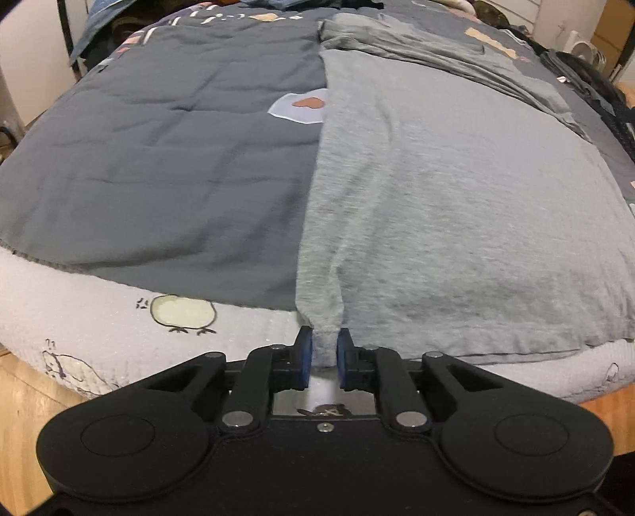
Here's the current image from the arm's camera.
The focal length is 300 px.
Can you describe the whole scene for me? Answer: A light grey garment is spread over a darker grey cover on a bed, with a white printed sheet showing along the near edge. A black two-fingered gripper reaches in from the bottom, with its tips at the garment's lower corner. More fabric items lie around the far side of the bed, and some wooden floor is visible.
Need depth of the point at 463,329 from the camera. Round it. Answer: 15 cm
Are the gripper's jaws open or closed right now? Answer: The gripper is slightly open, with a narrow gap between its two fingertips.
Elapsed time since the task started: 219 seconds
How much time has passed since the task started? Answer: 219 seconds
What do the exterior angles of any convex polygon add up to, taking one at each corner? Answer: They always add up to 360 degrees.
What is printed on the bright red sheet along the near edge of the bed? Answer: The sheet there is white rather than red, and it has cartoon-like animal drawings on it.
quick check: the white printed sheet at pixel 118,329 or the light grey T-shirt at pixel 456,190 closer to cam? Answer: the white printed sheet
